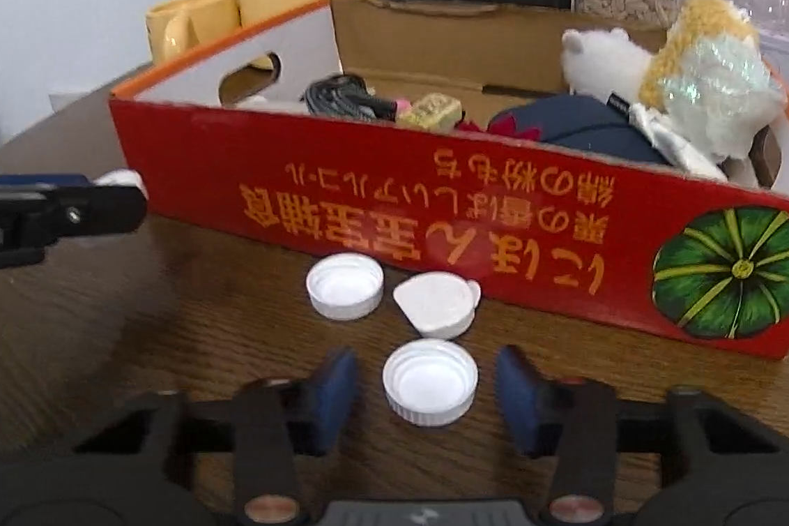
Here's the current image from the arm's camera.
> If someone wrongly assumed the plush toy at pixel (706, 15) and the white bottle cap at pixel (431, 377) were equally far from the camera, would they underestimate or overestimate how big the plush toy is compared with the white bottle cap at pixel (431, 377)?
Underestimate
> If a crop box centered on the white bottle cap at pixel (431, 377) were slid until it was centered on the plush toy, would it slide right or left?
Right
> Which half of the frame is the better place to drop a tool that must not touch the part of the box at pixel (652, 248), left or right?
Left
> To slide the box at pixel (652, 248) to the horizontal centre of the photo, which way should it move, right or left?
Left
> If the plush toy and the white bottle cap at pixel (431, 377) were both pushed rightward across the camera's view, which of the plush toy or the white bottle cap at pixel (431, 377) would be in the lead?
The plush toy
> Assuming they are the same real size, which would fill less of this camera's frame, the plush toy or the white bottle cap at pixel (431, 377)?
The plush toy
